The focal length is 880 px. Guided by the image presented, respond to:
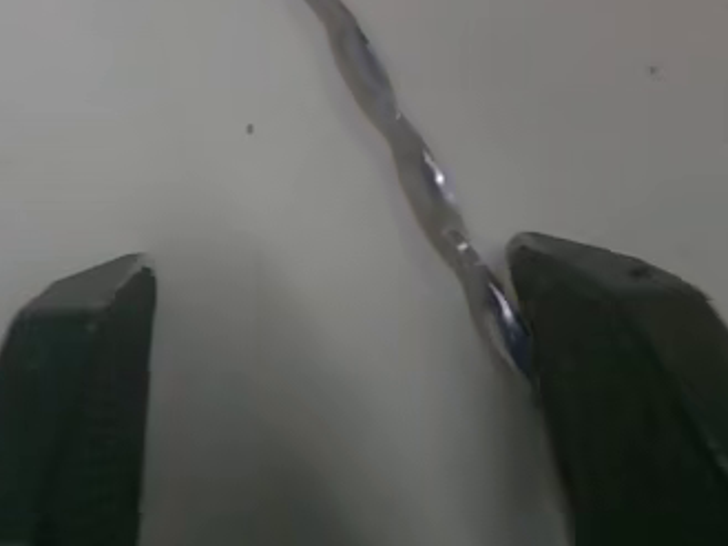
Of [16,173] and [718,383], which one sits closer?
[718,383]

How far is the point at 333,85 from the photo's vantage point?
0.112 metres

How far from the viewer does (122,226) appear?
102 millimetres

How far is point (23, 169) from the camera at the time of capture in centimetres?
10.3

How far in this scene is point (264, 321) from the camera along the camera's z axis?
0.330 feet

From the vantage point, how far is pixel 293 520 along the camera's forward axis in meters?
0.094

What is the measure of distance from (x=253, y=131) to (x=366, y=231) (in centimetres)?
1.9

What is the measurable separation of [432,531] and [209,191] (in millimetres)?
46

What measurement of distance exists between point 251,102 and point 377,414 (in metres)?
0.042

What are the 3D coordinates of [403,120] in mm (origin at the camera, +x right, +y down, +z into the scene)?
(5, -19, 110)

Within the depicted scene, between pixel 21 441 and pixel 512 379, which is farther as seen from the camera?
pixel 512 379

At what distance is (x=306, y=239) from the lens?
0.104 meters

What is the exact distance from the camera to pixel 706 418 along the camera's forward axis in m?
0.067

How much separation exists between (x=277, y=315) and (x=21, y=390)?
0.039 meters

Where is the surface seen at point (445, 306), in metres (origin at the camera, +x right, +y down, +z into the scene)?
(0.009, 0.004, 0.103)

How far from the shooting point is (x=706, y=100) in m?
0.121

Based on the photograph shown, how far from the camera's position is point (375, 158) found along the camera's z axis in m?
0.109

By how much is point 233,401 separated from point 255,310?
0.035 ft

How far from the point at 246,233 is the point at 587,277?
4.0 cm

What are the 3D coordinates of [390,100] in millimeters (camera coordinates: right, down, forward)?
(3, -22, 112)

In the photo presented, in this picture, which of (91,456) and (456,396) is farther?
(456,396)
